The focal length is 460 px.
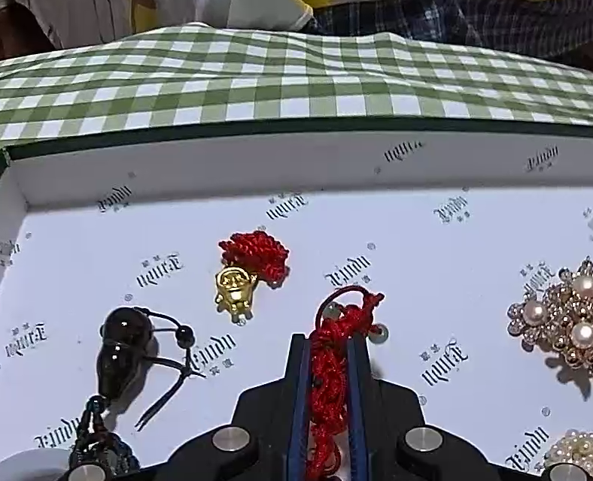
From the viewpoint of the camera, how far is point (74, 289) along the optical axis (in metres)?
0.17

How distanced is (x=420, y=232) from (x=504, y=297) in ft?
0.14

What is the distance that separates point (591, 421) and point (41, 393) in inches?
7.41

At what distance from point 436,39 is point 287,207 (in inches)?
15.22

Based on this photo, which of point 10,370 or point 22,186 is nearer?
point 10,370

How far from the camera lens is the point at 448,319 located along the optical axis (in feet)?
0.52

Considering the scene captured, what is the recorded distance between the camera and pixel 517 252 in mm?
178

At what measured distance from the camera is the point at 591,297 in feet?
0.46

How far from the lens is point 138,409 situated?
13.4cm

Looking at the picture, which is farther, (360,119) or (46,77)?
(46,77)

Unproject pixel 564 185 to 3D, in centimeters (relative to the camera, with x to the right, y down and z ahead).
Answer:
(13.5, -2.8, 20.6)

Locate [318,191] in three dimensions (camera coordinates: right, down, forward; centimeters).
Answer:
(0.9, -2.1, 19.9)

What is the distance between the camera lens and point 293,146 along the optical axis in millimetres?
186

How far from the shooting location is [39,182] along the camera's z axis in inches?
7.28

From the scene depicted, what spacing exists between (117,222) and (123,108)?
0.300 ft

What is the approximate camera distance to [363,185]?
0.659 feet

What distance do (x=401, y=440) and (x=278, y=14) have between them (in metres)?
0.37

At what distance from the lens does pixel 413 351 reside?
14.9cm

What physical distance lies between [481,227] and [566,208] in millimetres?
52

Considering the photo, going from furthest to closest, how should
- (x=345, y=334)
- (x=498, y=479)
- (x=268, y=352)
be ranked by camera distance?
1. (x=268, y=352)
2. (x=345, y=334)
3. (x=498, y=479)

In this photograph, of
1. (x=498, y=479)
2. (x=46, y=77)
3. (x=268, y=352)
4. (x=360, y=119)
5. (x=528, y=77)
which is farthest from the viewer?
(x=528, y=77)

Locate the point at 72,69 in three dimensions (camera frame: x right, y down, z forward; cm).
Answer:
(-16.1, -12.0, 28.7)

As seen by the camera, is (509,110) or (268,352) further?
(509,110)
